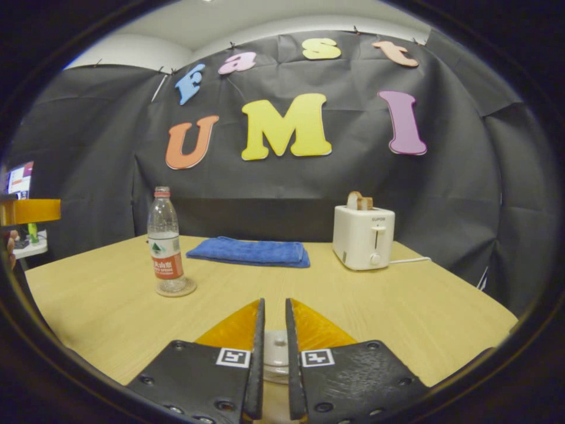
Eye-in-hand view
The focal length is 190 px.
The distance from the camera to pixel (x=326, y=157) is 65.0 centimetres.
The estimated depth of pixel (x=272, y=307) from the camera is 29.8 centimetres.
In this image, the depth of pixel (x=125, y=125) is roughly 75.5 centimetres.
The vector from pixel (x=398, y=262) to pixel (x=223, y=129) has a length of 84.8 centimetres.
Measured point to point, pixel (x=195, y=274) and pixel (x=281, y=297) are 22.1 centimetres apart.
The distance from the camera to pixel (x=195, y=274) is 41.3 centimetres.
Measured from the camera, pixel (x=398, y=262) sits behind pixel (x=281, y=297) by 13.8 centimetres.
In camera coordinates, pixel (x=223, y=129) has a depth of 73.2 centimetres.
